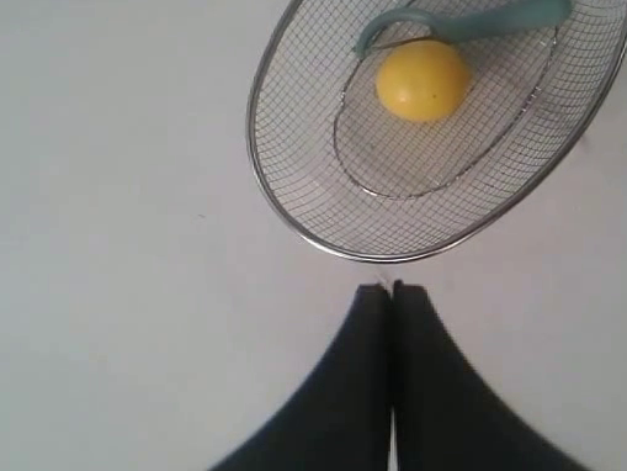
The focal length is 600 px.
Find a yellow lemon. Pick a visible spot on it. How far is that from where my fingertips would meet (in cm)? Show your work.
Where the fingertips would meet: at (391, 328), depth ≈ 12.0 cm
Yellow lemon: at (424, 78), depth ≈ 40.3 cm
Ahead = object depth − fingertip depth = 40.3 − 12.0 = 28.3 cm
Right of the fingertips ≈ 2.6 cm
Down from the fingertips ≈ -9.1 cm
Distance = √(ahead² + right² + down²) = √(28.3² + 2.6² + (-9.1)²) = 29.8 cm
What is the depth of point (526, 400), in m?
0.412
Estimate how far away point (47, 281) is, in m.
0.490
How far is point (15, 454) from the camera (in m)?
0.462
